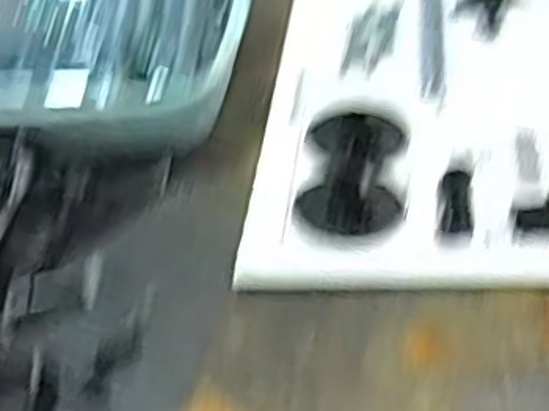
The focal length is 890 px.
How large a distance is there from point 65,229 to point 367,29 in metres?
0.295

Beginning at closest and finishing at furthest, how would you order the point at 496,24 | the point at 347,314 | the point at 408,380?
the point at 408,380, the point at 347,314, the point at 496,24

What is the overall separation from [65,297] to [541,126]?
0.334 metres

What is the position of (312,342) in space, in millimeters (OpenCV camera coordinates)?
(22, 79, 515)

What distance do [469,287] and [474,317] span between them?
0.066 feet

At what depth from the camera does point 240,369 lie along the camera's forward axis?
1.632 ft

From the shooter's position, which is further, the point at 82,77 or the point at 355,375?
the point at 82,77

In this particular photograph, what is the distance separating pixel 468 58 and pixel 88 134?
292 millimetres

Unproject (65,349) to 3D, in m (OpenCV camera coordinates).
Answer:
(-0.116, 0.080, 0.511)

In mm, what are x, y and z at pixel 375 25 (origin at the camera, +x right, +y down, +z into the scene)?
(82, -146, 716)

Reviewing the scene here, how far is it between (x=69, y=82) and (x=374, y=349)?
27.4 cm

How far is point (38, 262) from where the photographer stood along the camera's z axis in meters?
0.556

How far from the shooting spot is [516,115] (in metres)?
0.617

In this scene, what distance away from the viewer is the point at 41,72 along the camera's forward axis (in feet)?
1.995

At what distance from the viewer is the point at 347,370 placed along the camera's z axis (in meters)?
0.494

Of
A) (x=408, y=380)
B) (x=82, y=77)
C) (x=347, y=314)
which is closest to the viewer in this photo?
(x=408, y=380)

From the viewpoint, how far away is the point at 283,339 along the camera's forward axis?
1.706 feet

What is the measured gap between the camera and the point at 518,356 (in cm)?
47.5

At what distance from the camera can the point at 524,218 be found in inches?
21.51

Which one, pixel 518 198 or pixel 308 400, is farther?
pixel 518 198

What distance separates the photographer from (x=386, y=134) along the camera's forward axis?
0.617 m

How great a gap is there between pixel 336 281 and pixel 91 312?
0.143 meters

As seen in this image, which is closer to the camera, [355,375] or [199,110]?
[355,375]
